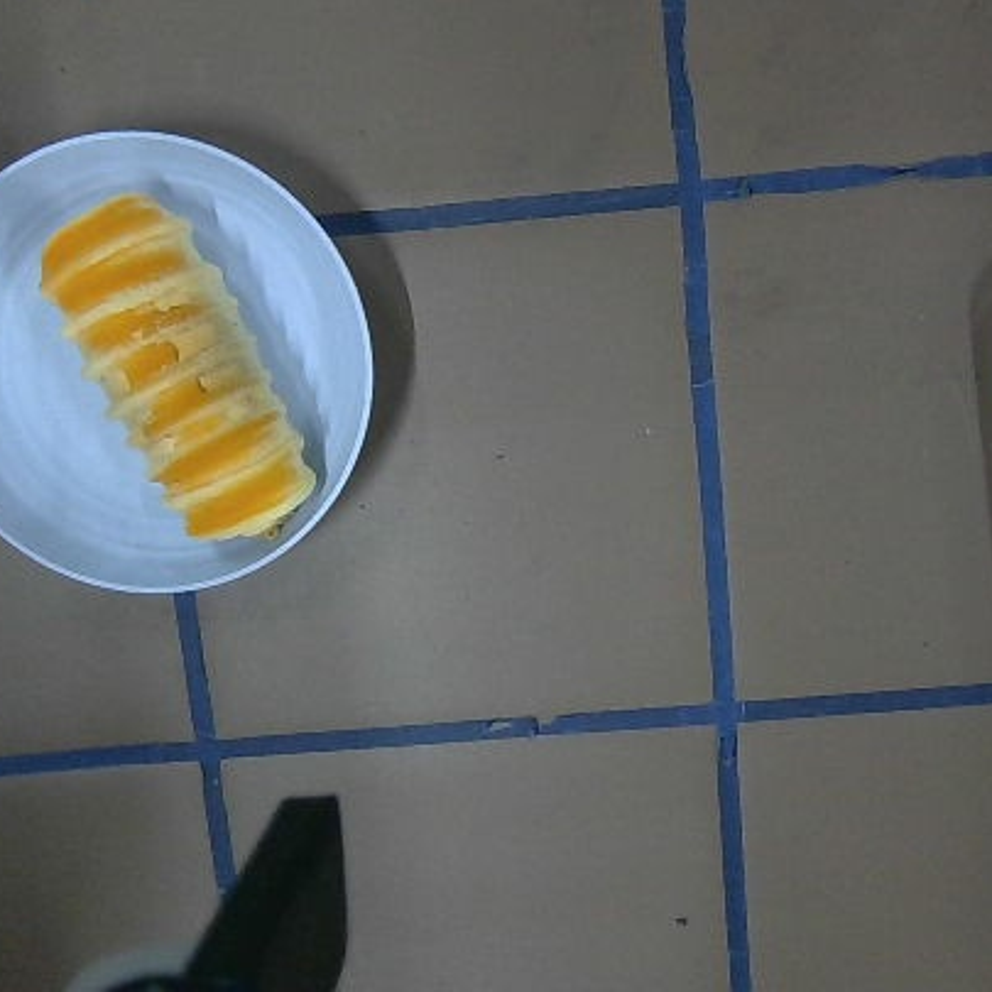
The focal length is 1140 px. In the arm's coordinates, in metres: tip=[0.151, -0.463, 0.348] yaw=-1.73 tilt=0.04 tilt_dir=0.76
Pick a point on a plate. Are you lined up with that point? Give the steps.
Plate: at (28, 442)
Spot straight below the gripper: (648, 462)
Offset right in the picture ~ -0.281 m
Offset up in the picture ~ 0.016 m
Picture right, in the arm's axes = (cos(yaw), sin(yaw)) = (cos(-1.73), sin(-1.73)) = (-0.159, -0.987)
Picture up, in the arm's axes = (-sin(yaw), cos(yaw)) = (0.987, -0.159)
Move = offset right * picture right + offset up * picture up = -0.281 * (-0.159, -0.987) + 0.016 * (0.987, -0.159) = (0.060, 0.275) m
Target = tip + move = (0.151, -0.463) + (0.060, 0.275) = (0.211, -0.188) m
Distance to move = sqrt(0.060**2 + 0.275**2) = 0.281 m
Lined up (within 0.02 m)? 0.281 >= 0.02, so no
